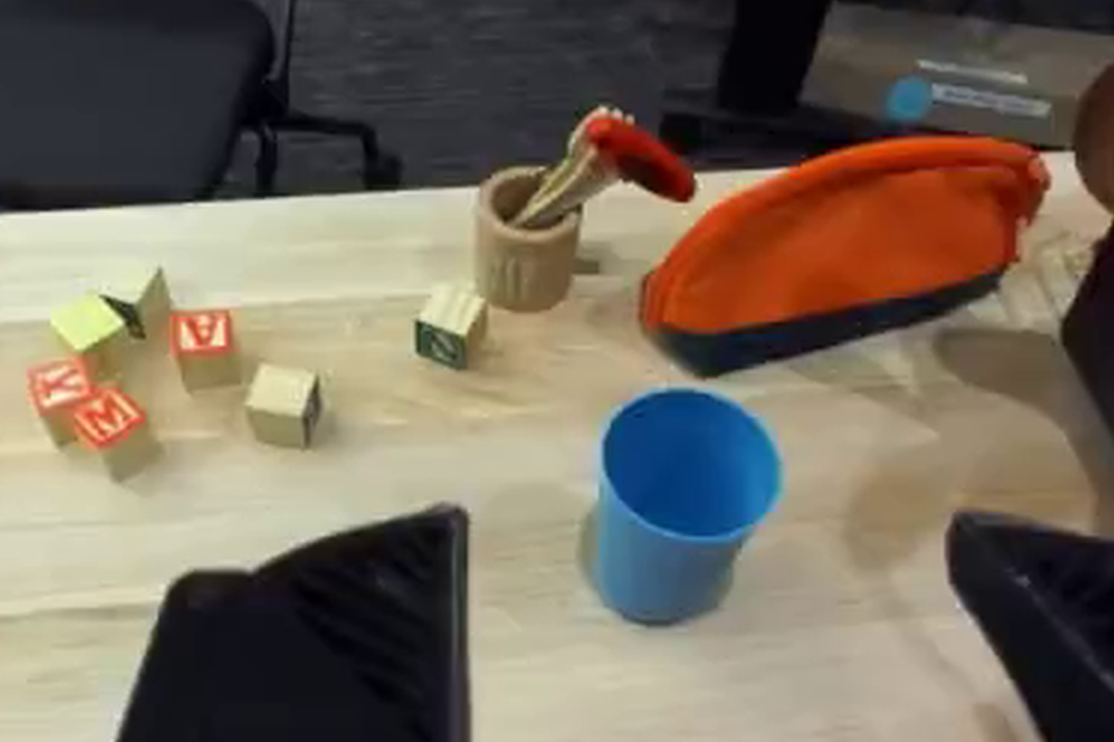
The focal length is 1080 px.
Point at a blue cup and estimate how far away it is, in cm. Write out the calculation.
Position in the image: (683, 502)
Opposite edges: (667, 625), (702, 389)
Span in pixels = sqrt((702 - 667)^2 + (625 - 389)^2) = 239 px
Real span ≈ 11.4 cm
Distance from the camera = focal length * real span / span in pixels = 1080 * 11.4 / 239 = 51.5 cm
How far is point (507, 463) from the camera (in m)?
0.570
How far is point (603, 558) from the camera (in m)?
0.491
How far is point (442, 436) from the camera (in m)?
0.579
